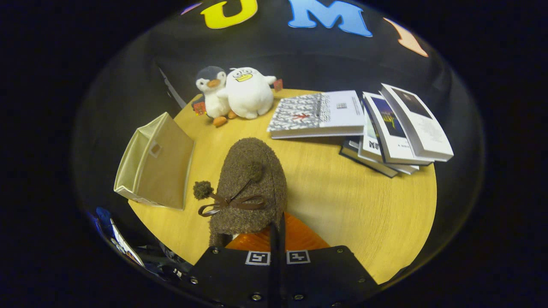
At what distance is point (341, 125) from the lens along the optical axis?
0.267 metres

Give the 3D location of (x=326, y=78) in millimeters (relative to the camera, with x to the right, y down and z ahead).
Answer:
(214, -410, 497)

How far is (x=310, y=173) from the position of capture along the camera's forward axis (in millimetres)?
320

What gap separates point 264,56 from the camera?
464 millimetres

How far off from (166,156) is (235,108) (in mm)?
265

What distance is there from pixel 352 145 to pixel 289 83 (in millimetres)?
485

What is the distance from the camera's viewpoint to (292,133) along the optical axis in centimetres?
33.9

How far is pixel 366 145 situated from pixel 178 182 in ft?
1.599

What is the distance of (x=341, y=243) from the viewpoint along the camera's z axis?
22.5cm

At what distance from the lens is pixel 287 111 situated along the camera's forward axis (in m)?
0.378

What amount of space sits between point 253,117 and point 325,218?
15.50 inches

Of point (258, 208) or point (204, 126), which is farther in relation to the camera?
point (204, 126)

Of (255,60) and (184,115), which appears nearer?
(255,60)

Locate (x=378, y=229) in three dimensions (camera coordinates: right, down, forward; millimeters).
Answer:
(225, 180, 217)

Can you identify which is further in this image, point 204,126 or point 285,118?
point 204,126

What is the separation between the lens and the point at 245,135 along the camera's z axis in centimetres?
41.4

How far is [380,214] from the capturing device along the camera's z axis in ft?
0.760

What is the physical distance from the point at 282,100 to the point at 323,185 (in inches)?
13.00

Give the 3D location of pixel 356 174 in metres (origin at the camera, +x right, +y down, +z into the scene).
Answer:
(0.184, 0.041, 0.294)

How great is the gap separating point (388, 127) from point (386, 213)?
0.224m

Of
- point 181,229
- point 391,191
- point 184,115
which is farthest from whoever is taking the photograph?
point 184,115

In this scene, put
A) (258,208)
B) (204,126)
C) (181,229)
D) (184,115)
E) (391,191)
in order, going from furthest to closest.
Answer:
(184,115) > (204,126) > (181,229) > (391,191) > (258,208)

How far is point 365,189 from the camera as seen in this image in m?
0.271
